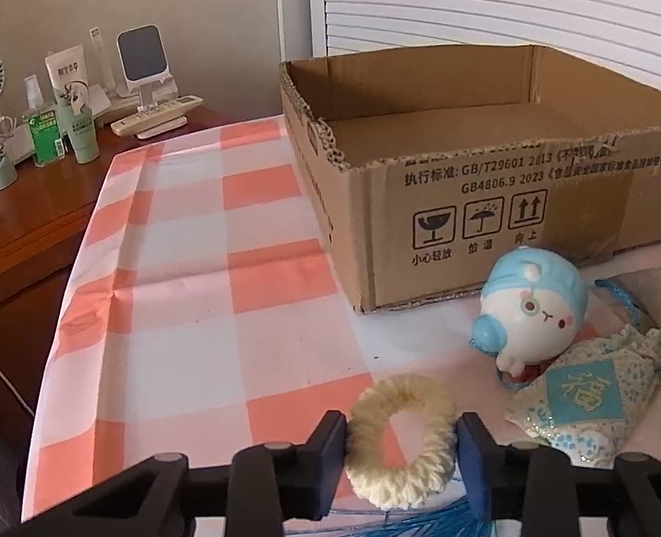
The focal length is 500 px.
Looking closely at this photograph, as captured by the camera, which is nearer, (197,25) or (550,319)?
(550,319)

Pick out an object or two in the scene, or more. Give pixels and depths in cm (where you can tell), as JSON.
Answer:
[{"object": "cream scrunchie", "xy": [400, 452]}, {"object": "desk", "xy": [193, 290], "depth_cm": 26.7}, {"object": "blue tassel", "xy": [403, 533], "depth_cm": 15.1}, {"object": "patterned sachet", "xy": [588, 398], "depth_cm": 16.4}, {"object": "cardboard box", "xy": [510, 175], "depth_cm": 20.9}]

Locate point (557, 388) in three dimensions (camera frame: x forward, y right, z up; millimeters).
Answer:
(173, 86, -45)

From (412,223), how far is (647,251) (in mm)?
163

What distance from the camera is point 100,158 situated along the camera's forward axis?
613 millimetres

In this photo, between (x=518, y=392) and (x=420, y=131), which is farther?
(x=420, y=131)

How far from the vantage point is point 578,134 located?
383mm

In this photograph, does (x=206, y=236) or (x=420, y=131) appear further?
(x=420, y=131)

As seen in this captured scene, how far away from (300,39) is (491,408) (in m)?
0.993

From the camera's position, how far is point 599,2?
499 millimetres

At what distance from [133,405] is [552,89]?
436 millimetres

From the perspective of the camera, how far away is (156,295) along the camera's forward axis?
0.265m

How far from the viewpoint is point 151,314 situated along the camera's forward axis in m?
0.255

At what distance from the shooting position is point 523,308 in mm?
186

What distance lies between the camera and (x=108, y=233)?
333 millimetres

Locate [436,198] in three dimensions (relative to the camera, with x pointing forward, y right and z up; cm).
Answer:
(20.8, 4.4, 3.0)

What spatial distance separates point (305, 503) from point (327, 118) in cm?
37.5

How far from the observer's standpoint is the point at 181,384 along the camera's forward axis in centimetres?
21.6
